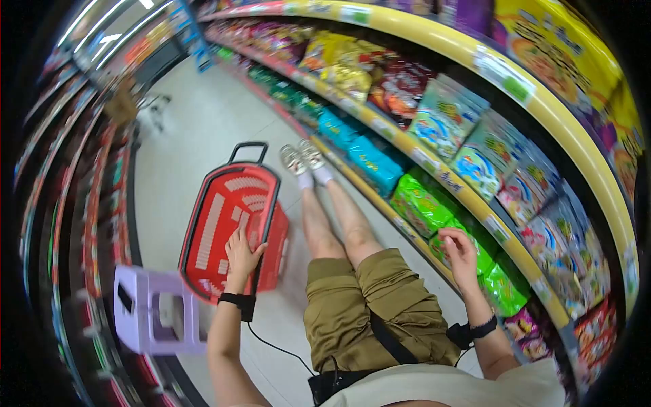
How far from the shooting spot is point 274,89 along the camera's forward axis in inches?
35.20

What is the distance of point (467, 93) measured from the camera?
33.9cm

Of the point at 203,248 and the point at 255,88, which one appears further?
the point at 255,88

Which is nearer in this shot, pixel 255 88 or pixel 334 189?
pixel 334 189

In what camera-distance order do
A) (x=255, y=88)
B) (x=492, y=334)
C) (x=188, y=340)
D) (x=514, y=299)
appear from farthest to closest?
(x=255, y=88) > (x=188, y=340) > (x=514, y=299) > (x=492, y=334)

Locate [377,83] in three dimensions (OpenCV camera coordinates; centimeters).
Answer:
(12.2, -32.6, 49.2)

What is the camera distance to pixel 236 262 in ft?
1.472

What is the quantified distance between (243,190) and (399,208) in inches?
23.89

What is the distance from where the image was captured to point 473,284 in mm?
300

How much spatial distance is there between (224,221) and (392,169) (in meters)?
0.657

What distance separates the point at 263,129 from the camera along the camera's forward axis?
115.3 cm

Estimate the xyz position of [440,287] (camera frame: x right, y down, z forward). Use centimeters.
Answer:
(43.8, 34.2, 72.0)

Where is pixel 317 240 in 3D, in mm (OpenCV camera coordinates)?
(-53, 124, 690)

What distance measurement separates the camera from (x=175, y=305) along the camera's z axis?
786 mm

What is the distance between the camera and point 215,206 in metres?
0.695

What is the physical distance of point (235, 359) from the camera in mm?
273

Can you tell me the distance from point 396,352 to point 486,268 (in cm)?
36.8

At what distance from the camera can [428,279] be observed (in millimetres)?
737

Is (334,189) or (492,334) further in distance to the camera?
(334,189)

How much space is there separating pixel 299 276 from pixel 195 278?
46.1 centimetres

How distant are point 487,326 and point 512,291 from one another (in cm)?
28.3

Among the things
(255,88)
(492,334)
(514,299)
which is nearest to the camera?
(492,334)

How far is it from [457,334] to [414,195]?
0.396m
